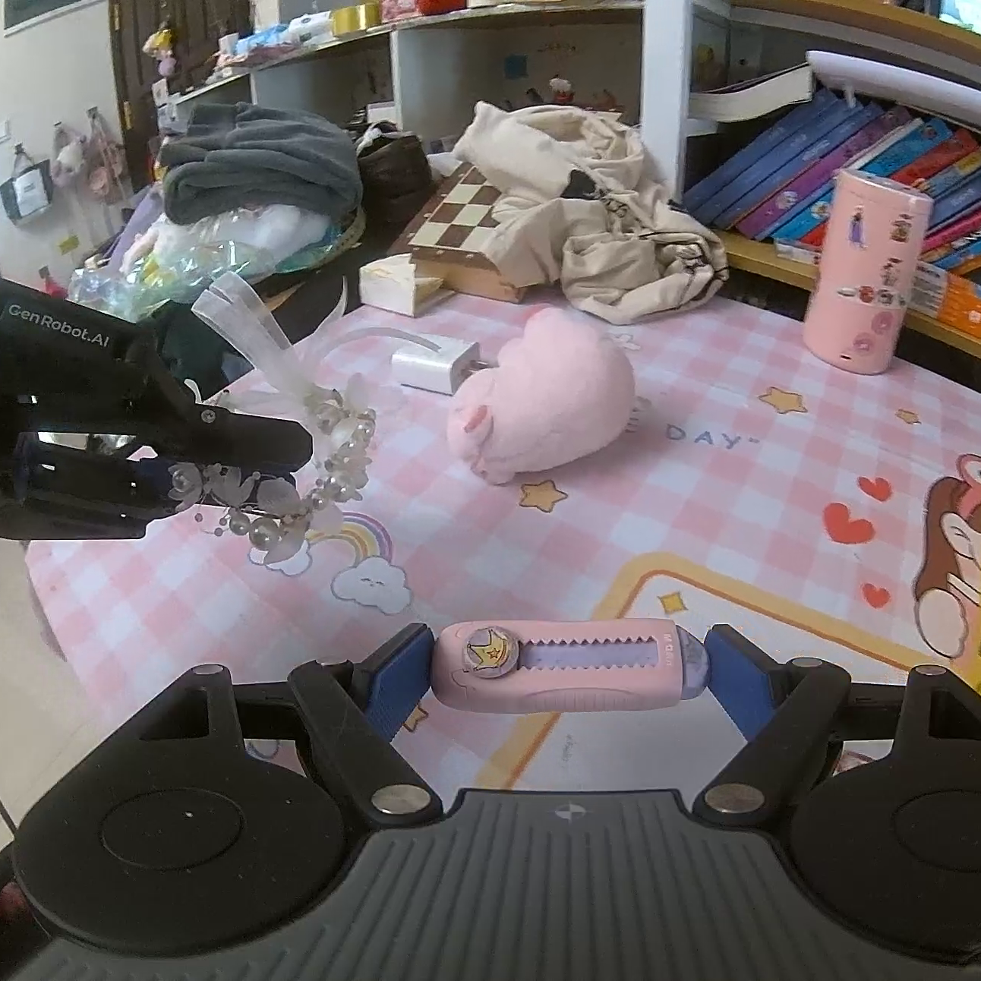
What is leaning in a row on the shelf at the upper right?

It is a row of colorful books.

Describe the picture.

A black gripper holds a small pink item over a decorated table with a plush toy, folded or bunched cloth and other items, while another gripper holds a beaded accessory at the left.

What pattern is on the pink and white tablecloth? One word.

Checkered

